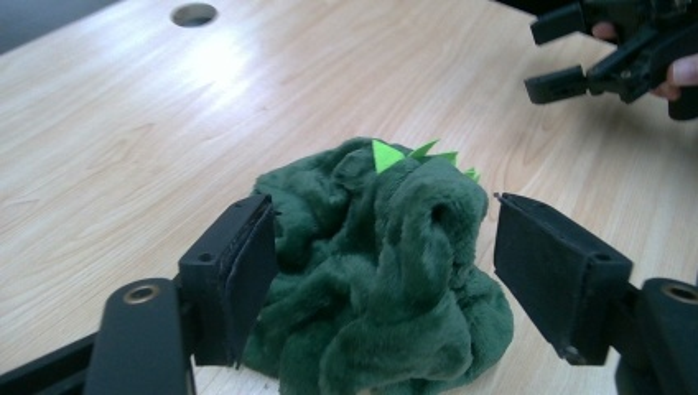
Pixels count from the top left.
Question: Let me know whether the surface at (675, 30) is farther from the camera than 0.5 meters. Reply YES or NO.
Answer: NO.

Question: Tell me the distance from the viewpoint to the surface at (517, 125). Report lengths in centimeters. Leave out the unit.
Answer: 31.7

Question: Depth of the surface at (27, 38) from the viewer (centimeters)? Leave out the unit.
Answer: 36.0

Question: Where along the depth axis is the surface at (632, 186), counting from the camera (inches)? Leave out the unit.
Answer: 11.1

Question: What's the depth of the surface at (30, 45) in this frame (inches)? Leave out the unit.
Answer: 13.9

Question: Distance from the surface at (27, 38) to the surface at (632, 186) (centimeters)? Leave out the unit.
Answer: 57.9

